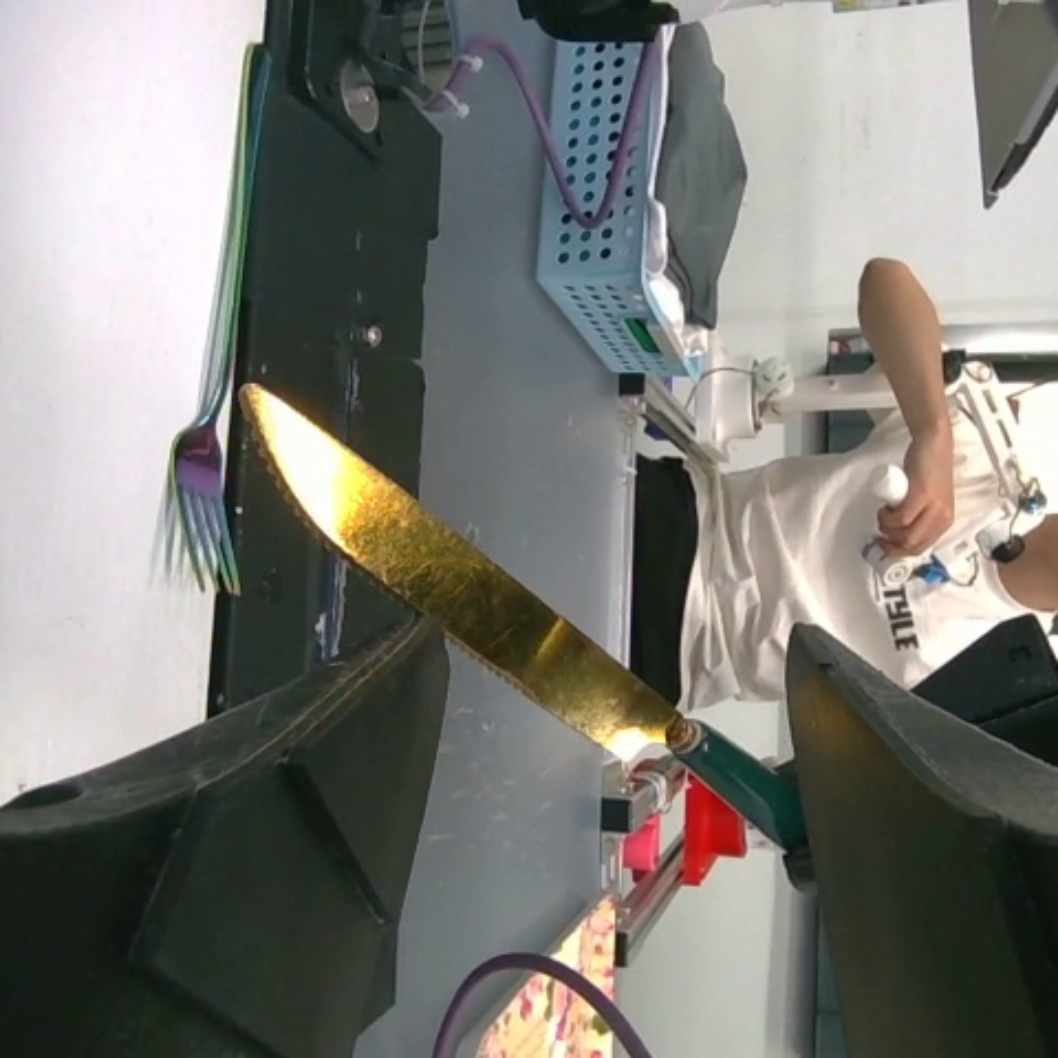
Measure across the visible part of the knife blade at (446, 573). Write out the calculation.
Actual size ~ 1.6 cm
Opposite edges: (419, 609), (469, 544)
Size in the image = sqrt((469 - 419)**2 + (609 - 544)**2) = 82 px
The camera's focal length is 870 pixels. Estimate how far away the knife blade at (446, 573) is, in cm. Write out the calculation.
Depth = focal length * actual size / size in the image = 870 * 1.6 / 82 = 17.0 cm
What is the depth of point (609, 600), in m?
0.808
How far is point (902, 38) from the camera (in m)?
2.205
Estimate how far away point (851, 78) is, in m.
2.227
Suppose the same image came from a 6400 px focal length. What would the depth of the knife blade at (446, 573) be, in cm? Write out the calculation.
Depth = focal length * actual size / size in the image = 6400 * 1.6 / 82 = 124.9 cm
